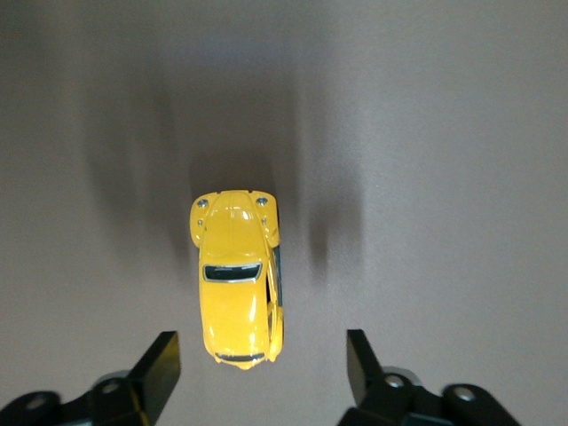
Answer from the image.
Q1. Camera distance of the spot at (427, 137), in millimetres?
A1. 183 mm

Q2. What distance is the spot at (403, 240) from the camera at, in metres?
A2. 0.196 m

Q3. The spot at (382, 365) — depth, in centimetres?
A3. 21.6 cm

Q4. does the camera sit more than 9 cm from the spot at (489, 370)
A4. yes

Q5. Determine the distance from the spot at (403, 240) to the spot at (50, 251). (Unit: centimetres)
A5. 20.7 cm

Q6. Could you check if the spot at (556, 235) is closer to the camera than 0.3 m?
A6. yes

